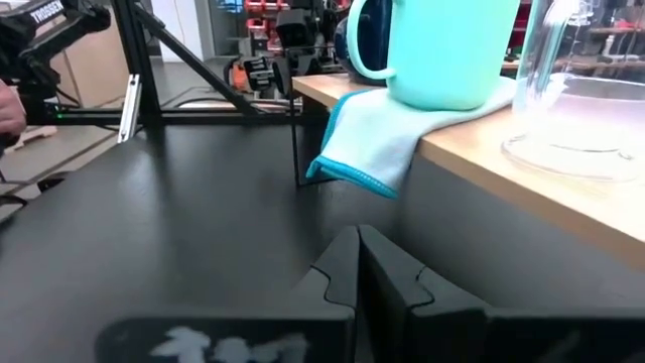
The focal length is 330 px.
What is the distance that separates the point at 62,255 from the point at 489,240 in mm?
457

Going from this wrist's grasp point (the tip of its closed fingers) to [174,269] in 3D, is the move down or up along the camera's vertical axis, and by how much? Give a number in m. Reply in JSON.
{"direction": "down", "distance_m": 0.067}

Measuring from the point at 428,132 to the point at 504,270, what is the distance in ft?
0.623

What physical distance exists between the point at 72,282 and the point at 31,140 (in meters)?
3.780

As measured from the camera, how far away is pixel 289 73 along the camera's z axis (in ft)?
1.632

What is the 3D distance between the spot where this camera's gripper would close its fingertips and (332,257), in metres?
0.031

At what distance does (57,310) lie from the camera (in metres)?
0.275

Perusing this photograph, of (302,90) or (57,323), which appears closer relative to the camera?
(57,323)

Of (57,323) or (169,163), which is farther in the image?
(169,163)

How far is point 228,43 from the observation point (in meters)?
5.050

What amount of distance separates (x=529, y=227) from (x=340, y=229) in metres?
0.226

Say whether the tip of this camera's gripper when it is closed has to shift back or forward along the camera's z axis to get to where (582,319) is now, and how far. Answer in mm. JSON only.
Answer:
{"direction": "back", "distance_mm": 75}

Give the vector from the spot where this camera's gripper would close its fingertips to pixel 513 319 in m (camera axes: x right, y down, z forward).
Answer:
(0.010, -0.004, -0.075)

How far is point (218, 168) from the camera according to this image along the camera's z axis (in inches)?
20.50

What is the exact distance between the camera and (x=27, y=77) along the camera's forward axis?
674 mm

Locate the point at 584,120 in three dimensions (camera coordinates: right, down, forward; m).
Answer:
(0.124, -0.030, 0.154)

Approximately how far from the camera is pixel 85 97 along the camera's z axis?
3.040 metres

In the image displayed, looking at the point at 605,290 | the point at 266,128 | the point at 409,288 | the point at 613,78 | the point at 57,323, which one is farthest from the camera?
the point at 266,128

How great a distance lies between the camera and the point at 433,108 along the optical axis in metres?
0.235

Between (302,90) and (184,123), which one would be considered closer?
(302,90)

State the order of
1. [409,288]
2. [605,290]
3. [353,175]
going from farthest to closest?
[605,290], [353,175], [409,288]

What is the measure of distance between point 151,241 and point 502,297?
358 millimetres

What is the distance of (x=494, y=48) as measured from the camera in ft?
0.724

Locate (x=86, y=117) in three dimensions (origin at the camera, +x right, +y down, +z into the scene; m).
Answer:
(-0.543, -0.148, 0.735)

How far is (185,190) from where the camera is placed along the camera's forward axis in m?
0.460

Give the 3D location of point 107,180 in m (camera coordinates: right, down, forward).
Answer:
(-0.324, -0.002, 0.483)

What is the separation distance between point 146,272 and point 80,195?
0.727ft
